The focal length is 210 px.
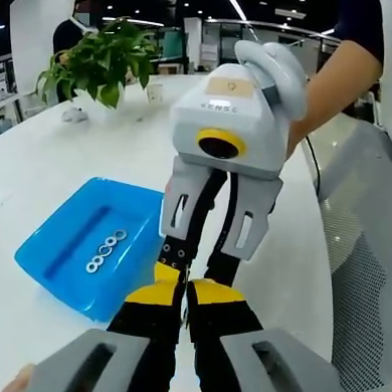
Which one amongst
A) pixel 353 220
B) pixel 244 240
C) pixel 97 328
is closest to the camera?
pixel 244 240

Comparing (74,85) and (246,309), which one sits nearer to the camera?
(246,309)

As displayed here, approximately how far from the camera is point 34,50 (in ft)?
6.051

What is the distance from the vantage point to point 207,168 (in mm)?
163

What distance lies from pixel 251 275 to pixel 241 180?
13.2 cm

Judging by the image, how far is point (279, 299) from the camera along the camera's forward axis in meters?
0.204

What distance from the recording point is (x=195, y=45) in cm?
541.7

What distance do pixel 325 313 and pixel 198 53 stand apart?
23.180ft

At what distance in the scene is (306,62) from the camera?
4743 millimetres

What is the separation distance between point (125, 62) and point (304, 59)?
6.520 metres

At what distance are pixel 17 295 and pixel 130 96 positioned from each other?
39.25 inches

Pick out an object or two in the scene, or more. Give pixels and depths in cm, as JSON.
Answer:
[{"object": "container", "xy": [69, 245], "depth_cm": 24.3}, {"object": "potted plant", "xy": [100, 57], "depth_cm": 42.8}]

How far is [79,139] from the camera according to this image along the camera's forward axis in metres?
0.527

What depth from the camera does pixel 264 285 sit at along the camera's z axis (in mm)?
218

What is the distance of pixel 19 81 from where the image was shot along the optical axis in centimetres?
200.4

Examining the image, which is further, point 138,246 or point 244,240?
point 138,246

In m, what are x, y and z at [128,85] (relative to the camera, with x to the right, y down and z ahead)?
(-0.444, -0.730, 1.224)

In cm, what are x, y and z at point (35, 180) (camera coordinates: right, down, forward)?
(-34.7, -2.9, 36.5)
